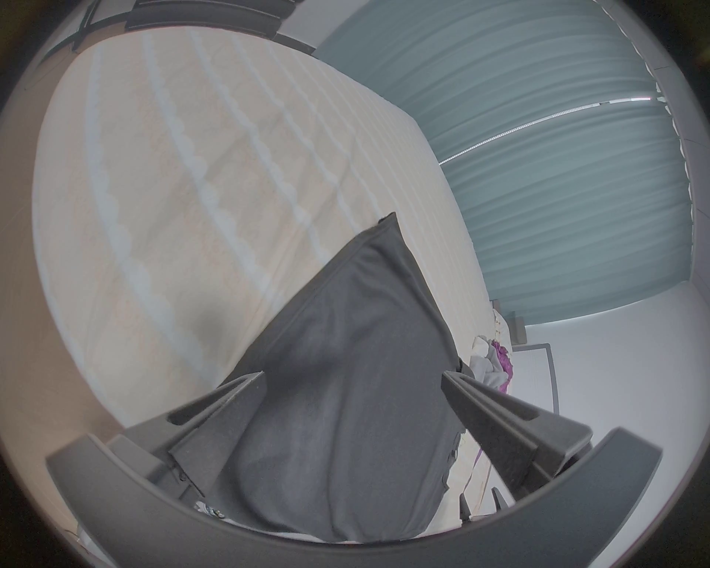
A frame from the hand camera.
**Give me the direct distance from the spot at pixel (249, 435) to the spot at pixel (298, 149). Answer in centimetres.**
I get 29.5 cm.

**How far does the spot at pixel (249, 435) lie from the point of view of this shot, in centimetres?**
Estimated at 10.8 cm.

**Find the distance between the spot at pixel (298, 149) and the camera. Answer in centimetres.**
20.5 cm.

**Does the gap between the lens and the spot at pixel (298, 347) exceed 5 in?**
Yes.

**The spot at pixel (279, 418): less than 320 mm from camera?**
Yes.

